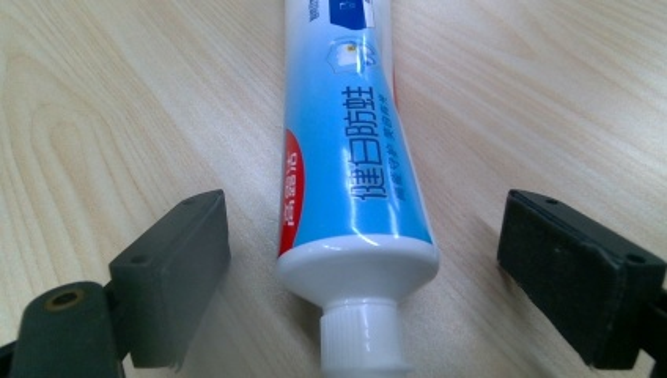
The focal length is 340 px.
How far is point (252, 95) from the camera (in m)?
0.135
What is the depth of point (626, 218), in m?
0.112
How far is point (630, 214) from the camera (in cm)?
11.2
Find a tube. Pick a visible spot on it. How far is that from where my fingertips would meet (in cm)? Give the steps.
Where the fingertips would meet: at (359, 208), depth ≈ 11.2 cm
Tube: at (359, 255), depth ≈ 7.0 cm
Forward = object depth - fingertip depth = 7.0 - 11.2 = -4.2 cm
Right of the fingertips ≈ -0.3 cm
Down from the fingertips ≈ 0.7 cm
Straight-line distance = √(forward² + right² + down²) = √((-4.2)² + (-0.3)² + 0.7²) = 4.3 cm
